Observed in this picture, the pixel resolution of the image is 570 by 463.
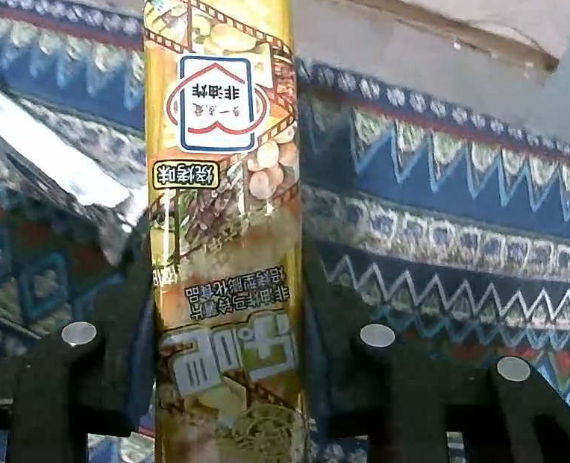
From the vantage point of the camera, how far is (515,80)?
784 millimetres

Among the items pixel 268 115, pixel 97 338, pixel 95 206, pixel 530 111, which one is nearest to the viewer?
pixel 97 338

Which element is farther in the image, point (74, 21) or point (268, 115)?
point (74, 21)

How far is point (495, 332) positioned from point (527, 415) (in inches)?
7.91

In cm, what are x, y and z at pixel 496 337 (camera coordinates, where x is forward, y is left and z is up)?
(24.4, -12.2, -6.6)

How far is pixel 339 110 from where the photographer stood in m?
0.259

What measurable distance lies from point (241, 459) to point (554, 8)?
87.4 cm

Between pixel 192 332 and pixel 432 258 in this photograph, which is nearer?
pixel 192 332

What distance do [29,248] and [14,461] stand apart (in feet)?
0.673

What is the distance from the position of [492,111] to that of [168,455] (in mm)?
817

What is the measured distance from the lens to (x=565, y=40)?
71.8 centimetres

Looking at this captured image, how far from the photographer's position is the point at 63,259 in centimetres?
23.0

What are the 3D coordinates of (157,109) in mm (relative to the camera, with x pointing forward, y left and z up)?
(96, 28, 27)

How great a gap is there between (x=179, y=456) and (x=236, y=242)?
5.0cm

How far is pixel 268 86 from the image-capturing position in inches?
3.90

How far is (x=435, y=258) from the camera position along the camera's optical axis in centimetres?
25.5

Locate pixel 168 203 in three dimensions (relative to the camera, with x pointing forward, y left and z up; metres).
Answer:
(0.095, 0.025, 0.006)

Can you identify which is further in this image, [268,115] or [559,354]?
[559,354]

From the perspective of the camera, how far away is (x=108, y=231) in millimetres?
222

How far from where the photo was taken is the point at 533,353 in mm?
240

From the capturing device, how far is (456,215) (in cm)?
25.8

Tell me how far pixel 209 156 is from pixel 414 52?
781 mm

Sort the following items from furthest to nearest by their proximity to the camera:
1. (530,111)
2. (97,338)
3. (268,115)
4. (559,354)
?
(530,111) → (559,354) → (268,115) → (97,338)
